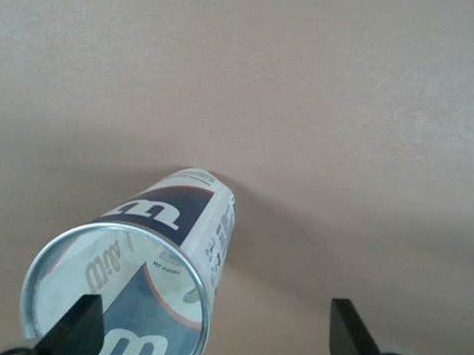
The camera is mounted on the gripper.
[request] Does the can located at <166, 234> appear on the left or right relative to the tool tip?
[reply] left
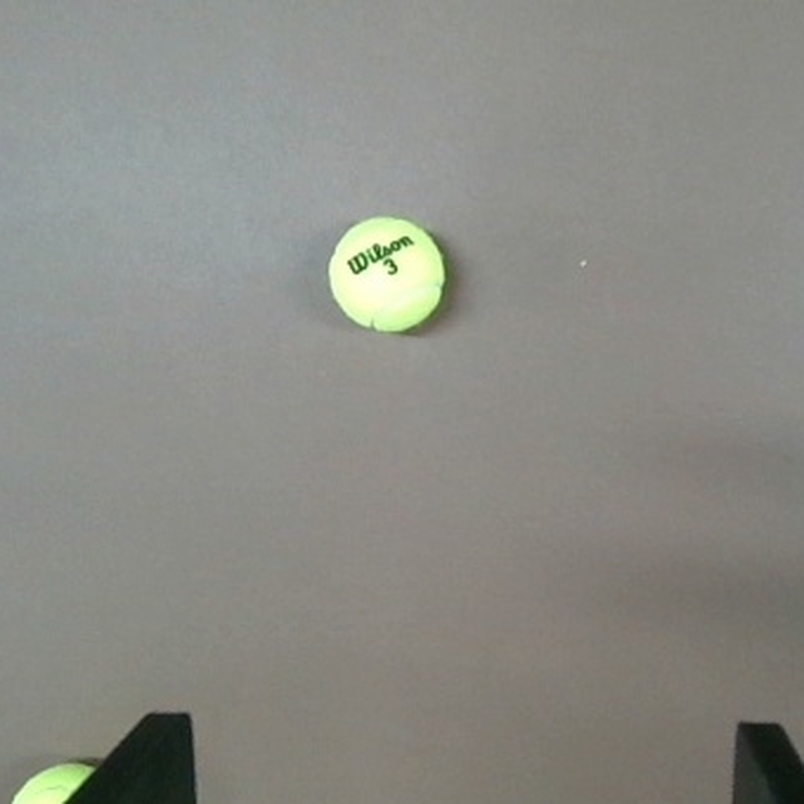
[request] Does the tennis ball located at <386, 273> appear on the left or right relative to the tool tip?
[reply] left
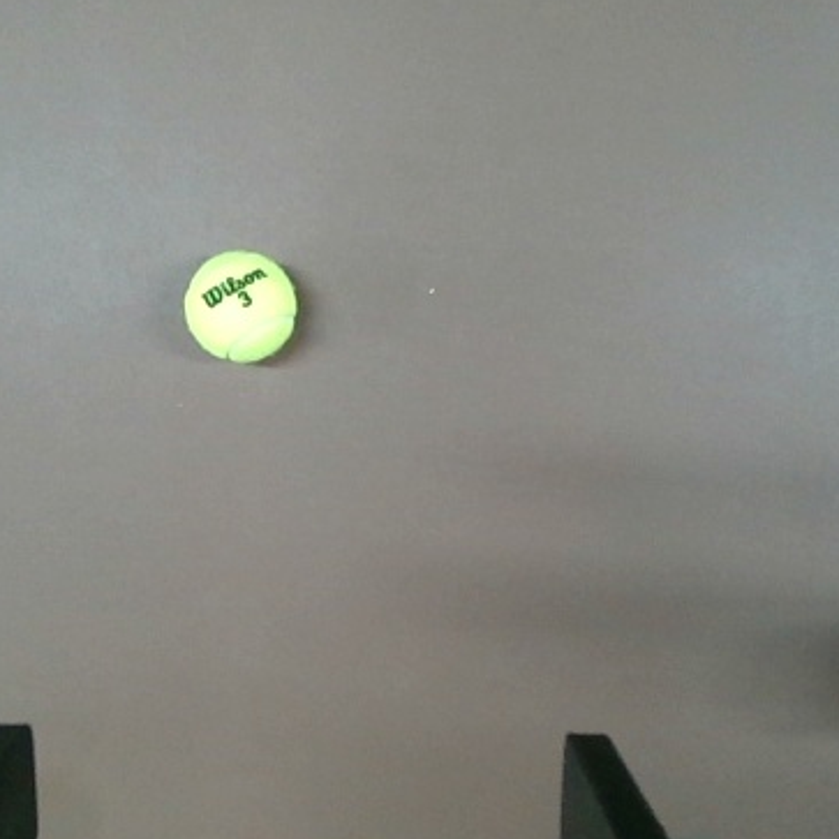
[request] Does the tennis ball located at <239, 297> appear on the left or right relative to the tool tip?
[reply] left
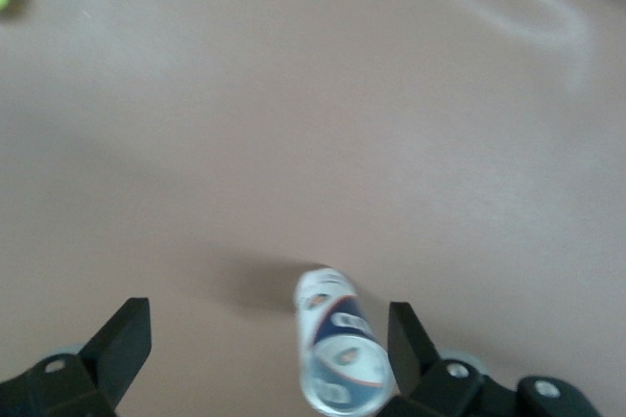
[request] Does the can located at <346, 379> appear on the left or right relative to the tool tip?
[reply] right
